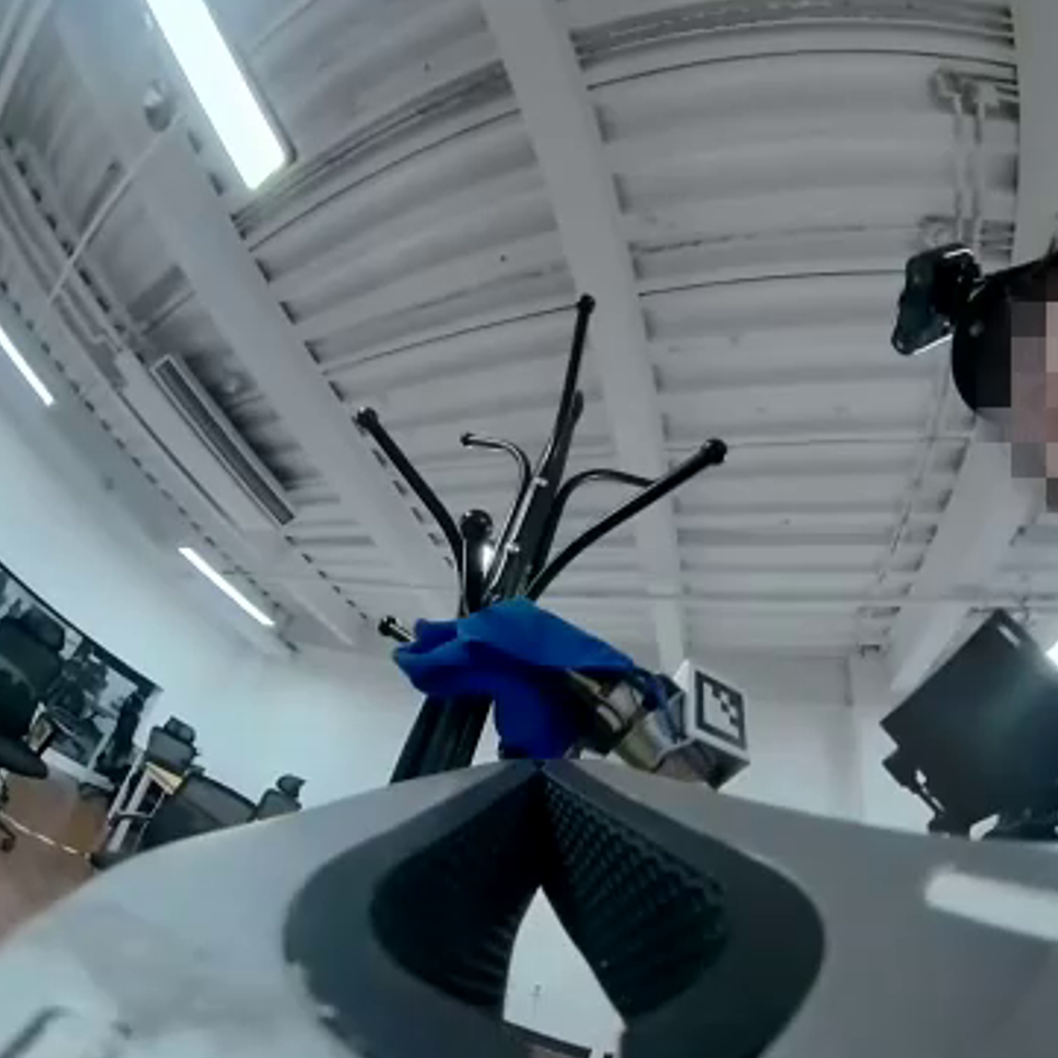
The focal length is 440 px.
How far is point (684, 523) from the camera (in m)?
2.44
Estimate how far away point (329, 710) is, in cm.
415.8
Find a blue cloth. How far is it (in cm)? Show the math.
Pixel: (511, 652)
Endpoints: (495, 722), (566, 621)
Span in pixels = √((566 - 495)² + (722 - 621)²) = 123 px
True span ≈ 8.4 cm
Distance from the camera = focal length · true span / span in pixels = 440 · 8.4 / 123 = 30.0 cm
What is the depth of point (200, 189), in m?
1.47
